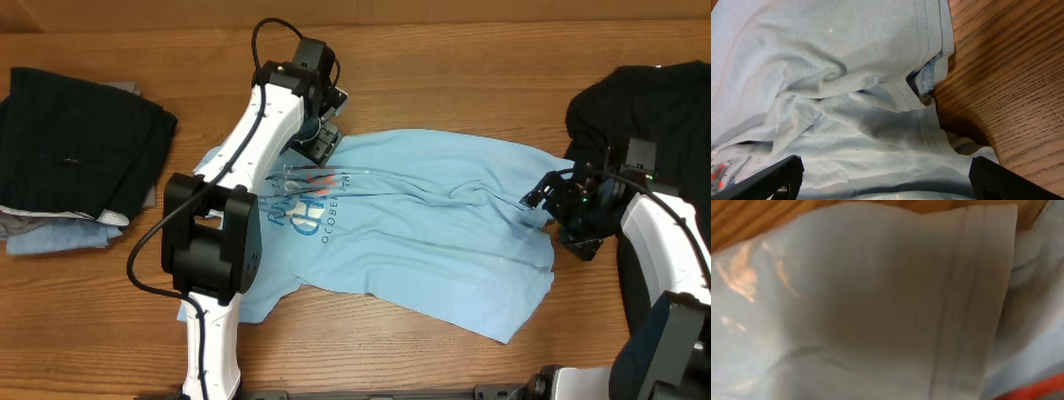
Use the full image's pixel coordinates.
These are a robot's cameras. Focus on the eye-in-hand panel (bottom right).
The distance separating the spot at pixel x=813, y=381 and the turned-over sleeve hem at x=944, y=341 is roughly 2.1in.
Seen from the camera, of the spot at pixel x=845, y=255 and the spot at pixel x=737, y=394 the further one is the spot at pixel x=737, y=394.
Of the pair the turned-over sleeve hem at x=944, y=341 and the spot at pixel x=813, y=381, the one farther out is the spot at pixel x=813, y=381.
